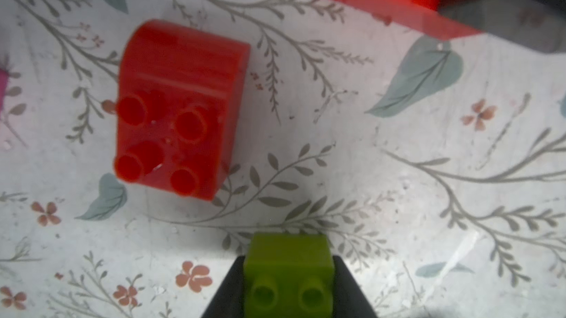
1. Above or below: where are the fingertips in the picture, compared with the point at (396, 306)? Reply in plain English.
In the picture, the fingertips are above the point at (396, 306).
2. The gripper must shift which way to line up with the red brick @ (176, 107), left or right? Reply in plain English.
Relative to the end effector, the red brick @ (176, 107) falls on the left.
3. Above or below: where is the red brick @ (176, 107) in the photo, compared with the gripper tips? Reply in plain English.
The red brick @ (176, 107) appears above the gripper tips in the photo.
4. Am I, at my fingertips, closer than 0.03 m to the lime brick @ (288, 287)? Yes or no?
yes
